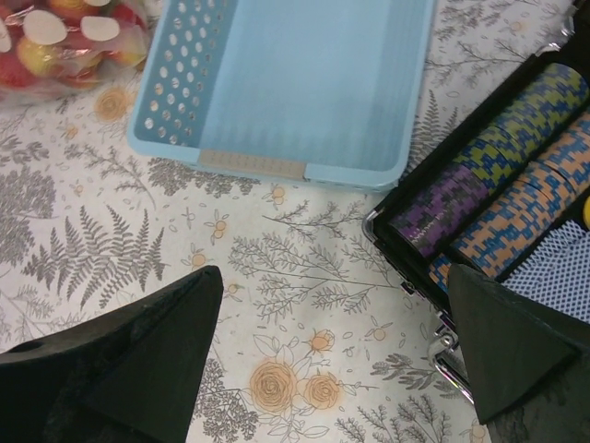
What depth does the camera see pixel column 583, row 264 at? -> Estimated at 25.4 cm.
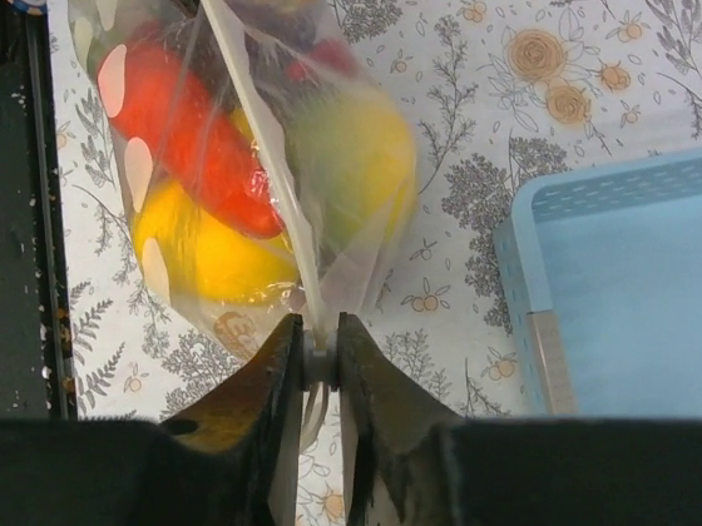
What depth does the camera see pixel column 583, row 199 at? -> Estimated at 32.1 cm.
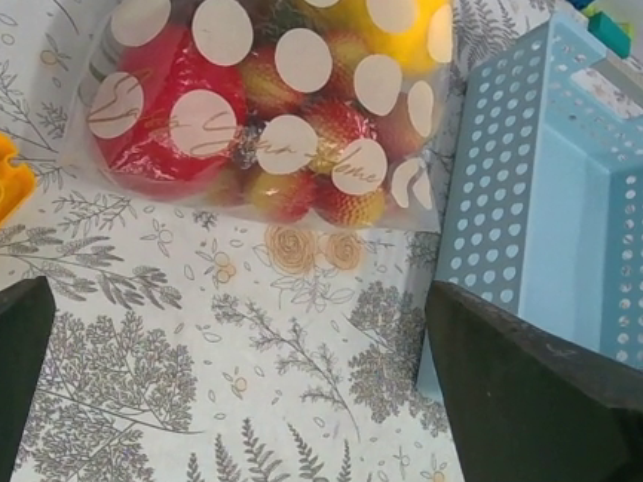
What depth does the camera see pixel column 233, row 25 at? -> Estimated at 27.4 cm.
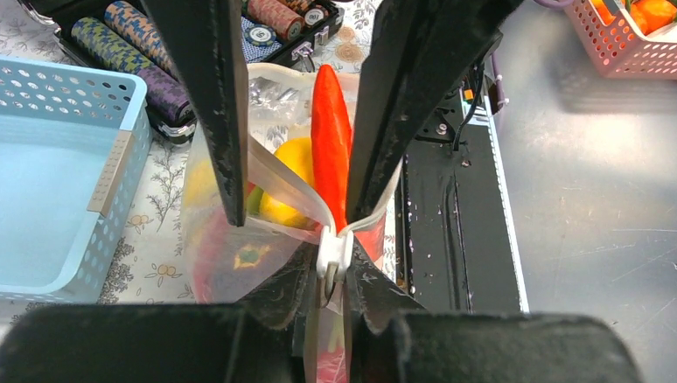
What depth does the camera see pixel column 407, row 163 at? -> Estimated at 46.3 cm.
